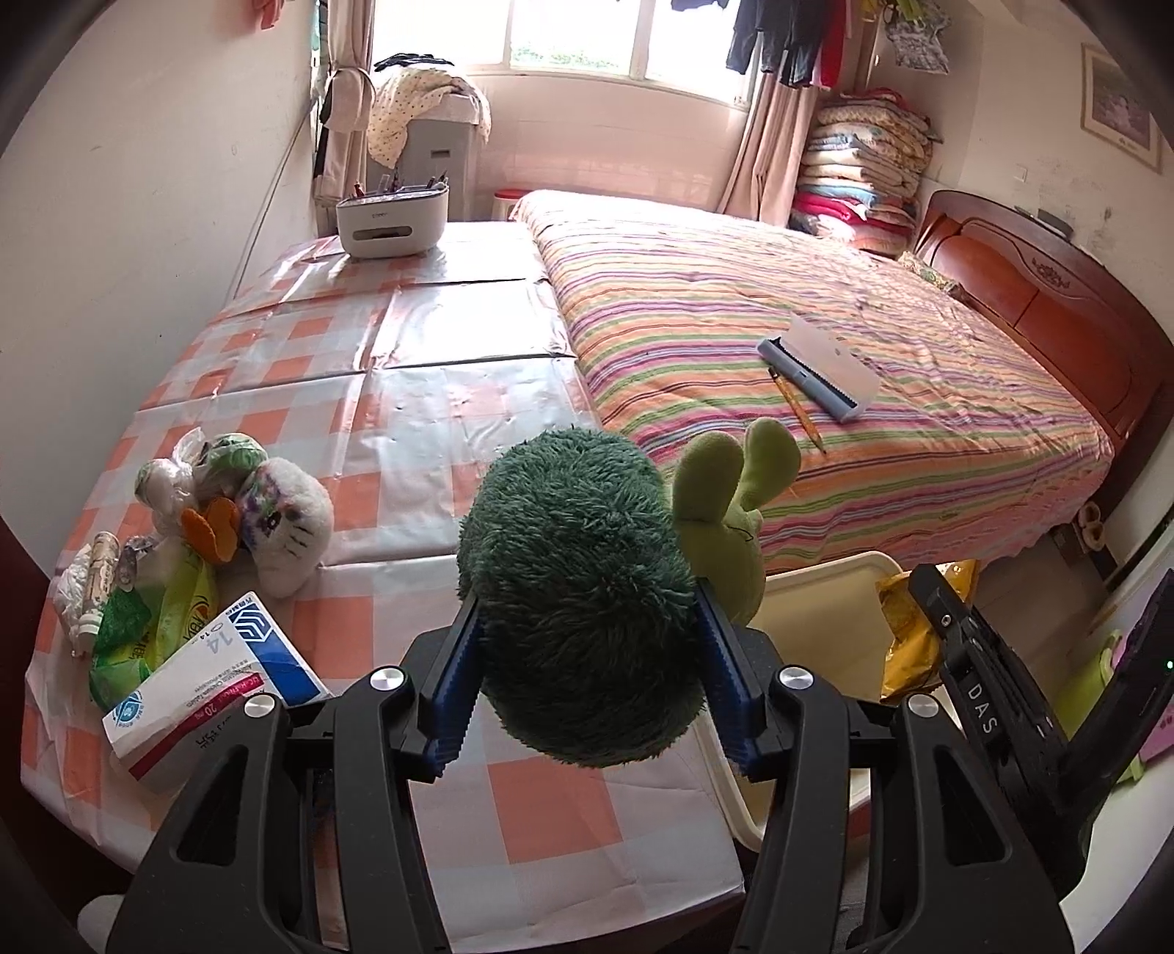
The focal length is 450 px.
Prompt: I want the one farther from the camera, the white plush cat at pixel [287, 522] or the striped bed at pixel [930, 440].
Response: The striped bed

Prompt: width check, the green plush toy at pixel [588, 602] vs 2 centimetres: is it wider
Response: Yes

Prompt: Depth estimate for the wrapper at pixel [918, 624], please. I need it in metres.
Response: 0.172 metres

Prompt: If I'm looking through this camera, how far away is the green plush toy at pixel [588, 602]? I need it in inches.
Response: 3.9 inches

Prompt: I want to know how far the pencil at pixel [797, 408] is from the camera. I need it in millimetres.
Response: 449 millimetres

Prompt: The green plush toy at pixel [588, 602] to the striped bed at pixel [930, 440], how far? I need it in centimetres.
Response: 58.5 centimetres

